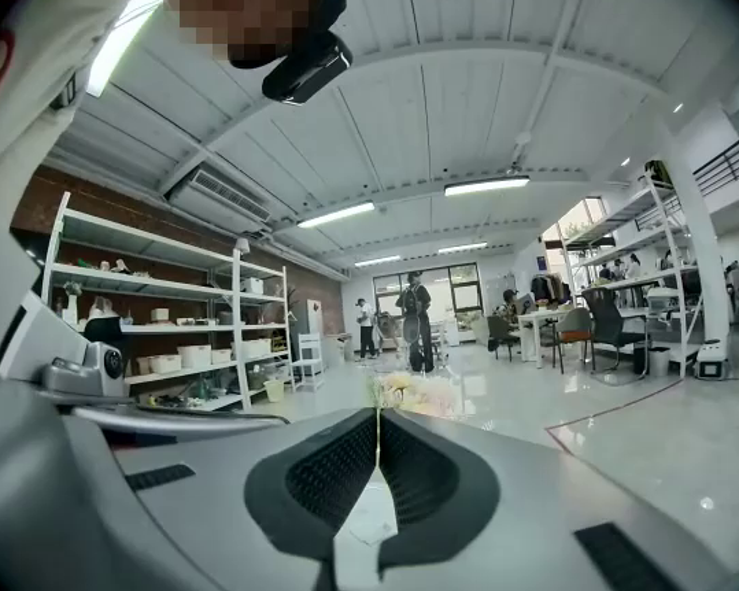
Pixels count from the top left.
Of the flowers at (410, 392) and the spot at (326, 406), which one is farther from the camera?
The spot at (326, 406)
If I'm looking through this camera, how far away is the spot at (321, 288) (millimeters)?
5707 mm
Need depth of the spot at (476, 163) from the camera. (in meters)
2.413 m
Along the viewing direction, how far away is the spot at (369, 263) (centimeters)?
554.3 cm
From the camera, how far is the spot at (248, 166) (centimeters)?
219.7 cm
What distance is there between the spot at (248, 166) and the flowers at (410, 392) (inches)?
120.2 in
